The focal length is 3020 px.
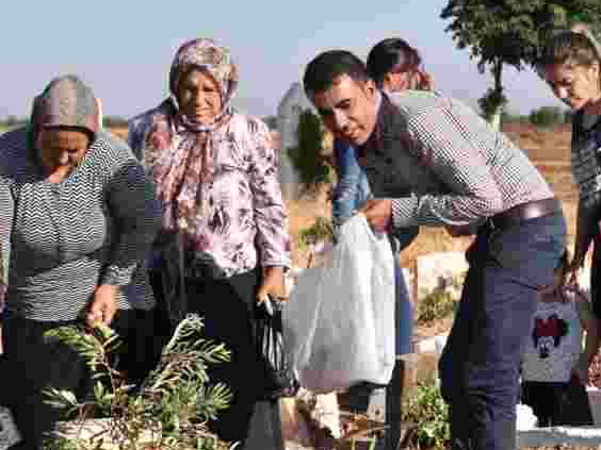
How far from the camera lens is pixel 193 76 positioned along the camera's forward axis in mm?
10399

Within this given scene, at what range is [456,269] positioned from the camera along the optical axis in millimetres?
20815

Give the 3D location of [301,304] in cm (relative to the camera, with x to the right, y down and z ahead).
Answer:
(0, 27, 1035)

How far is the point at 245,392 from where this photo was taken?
10577 mm

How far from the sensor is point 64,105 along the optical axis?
32.1 feet

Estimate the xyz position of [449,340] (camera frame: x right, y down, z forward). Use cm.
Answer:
(43, 34, 872)

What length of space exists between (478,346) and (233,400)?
222cm

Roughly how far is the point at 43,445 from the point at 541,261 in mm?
1867

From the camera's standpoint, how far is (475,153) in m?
8.47

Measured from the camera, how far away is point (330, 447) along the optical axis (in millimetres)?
11671

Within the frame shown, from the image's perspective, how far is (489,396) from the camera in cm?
847

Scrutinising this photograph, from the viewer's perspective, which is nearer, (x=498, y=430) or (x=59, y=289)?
(x=498, y=430)

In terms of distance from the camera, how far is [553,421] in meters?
12.2

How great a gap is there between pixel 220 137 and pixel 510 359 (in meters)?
2.38

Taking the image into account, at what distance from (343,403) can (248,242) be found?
7.94 feet

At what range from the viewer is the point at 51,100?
975 cm

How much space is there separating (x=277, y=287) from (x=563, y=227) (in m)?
2.18

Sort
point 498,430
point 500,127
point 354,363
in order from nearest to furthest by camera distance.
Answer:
point 498,430 → point 354,363 → point 500,127

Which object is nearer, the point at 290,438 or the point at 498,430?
the point at 498,430

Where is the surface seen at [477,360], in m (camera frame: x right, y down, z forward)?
(0.50, 0.38, 8.46)

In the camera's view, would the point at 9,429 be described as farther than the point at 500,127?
No

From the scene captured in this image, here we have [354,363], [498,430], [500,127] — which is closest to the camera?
[498,430]

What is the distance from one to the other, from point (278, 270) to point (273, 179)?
0.33 meters
